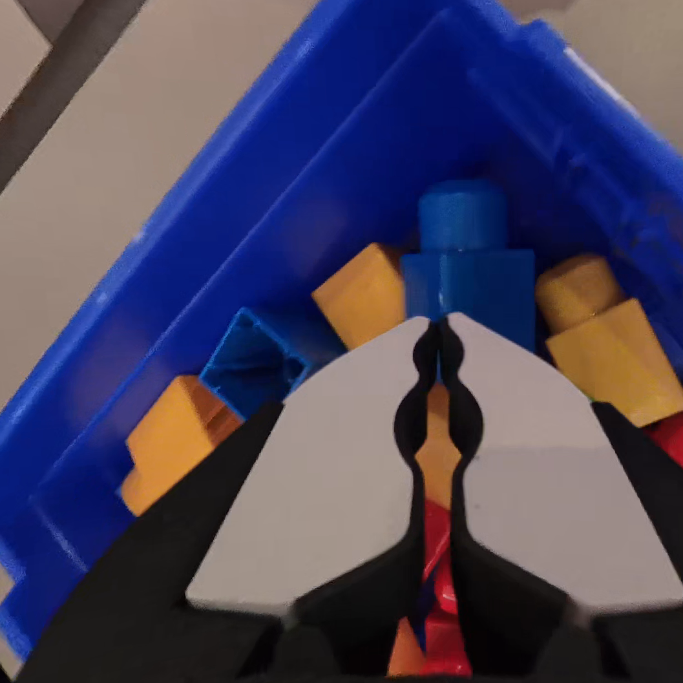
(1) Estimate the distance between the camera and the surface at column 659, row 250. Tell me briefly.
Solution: 114 mm, roughly.
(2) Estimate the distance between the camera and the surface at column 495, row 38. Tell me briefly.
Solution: 111 mm, roughly.
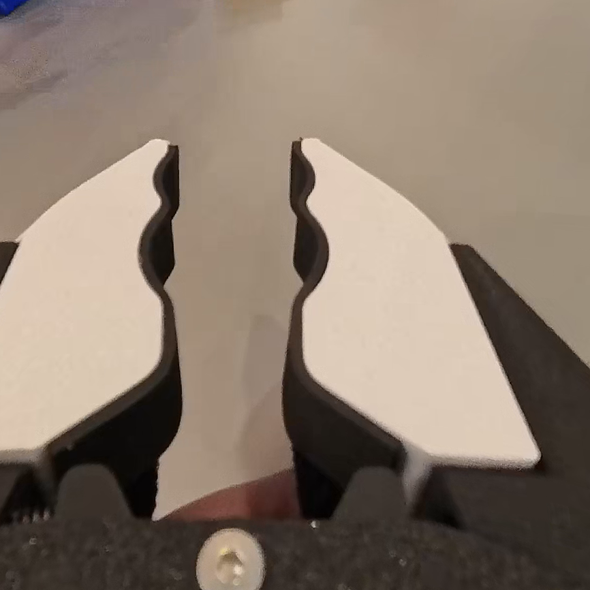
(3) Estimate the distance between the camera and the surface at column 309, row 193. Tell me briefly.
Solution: 106 mm, roughly.
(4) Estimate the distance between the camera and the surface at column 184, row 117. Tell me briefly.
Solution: 253 mm, roughly.
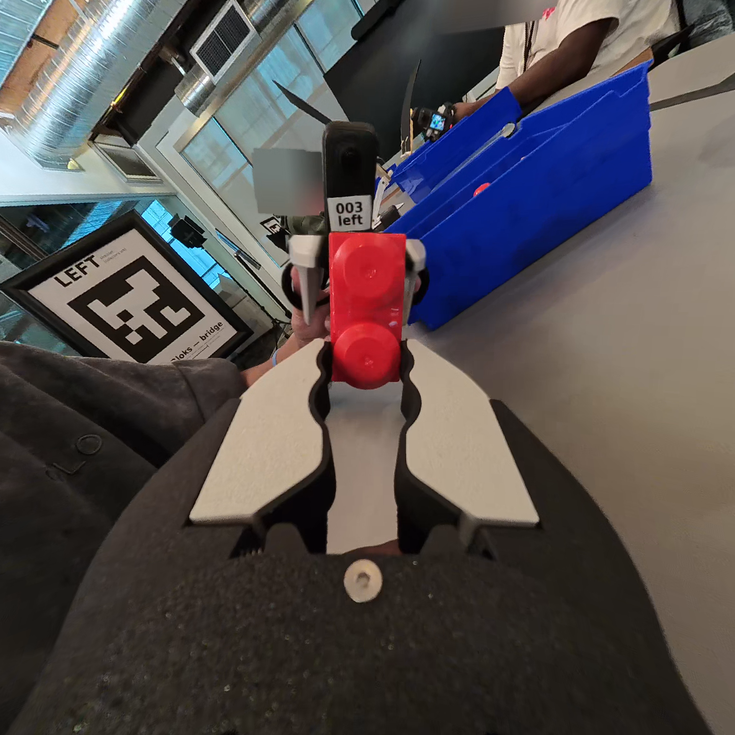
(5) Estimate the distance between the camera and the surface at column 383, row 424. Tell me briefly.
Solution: 305 mm, roughly.
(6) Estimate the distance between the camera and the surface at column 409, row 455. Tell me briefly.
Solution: 75 mm, roughly.
